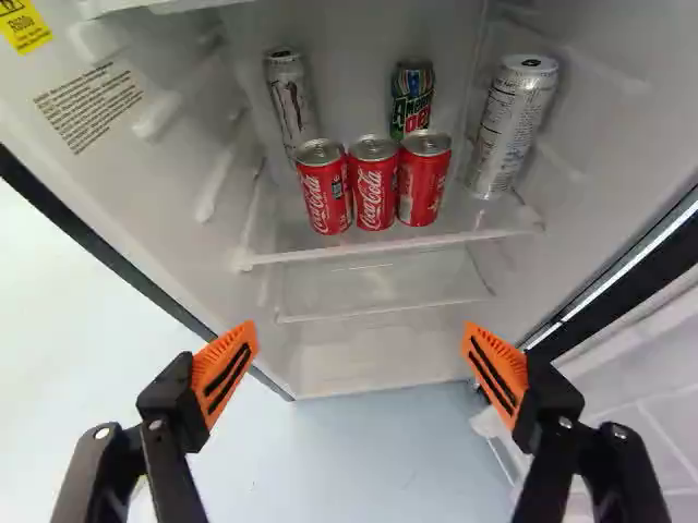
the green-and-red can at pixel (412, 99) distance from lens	39cm
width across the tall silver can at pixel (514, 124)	6cm
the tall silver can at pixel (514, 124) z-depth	28cm
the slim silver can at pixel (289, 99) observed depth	35cm
